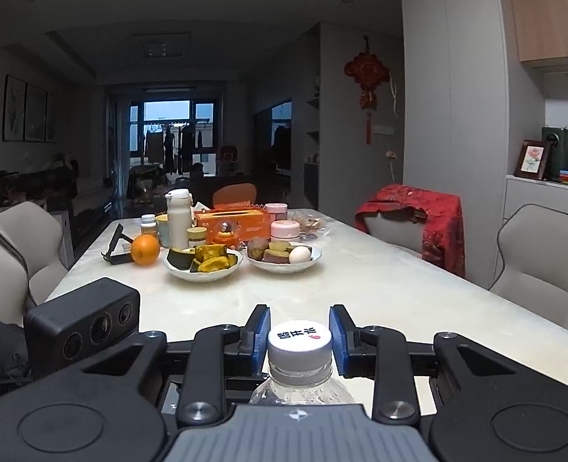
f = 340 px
Point 175,86 sits 5.0 m from the camera.
Of point 322,92 and the white cap near 300,342, the camera is farther from point 322,92.
Of the two, point 411,64 and point 122,19, the one nearest the camera is point 411,64.
From the lens, point 211,15 is about 2.8 m away.
Depth-wise, of point 314,274 and point 70,333, the nearer is point 70,333.
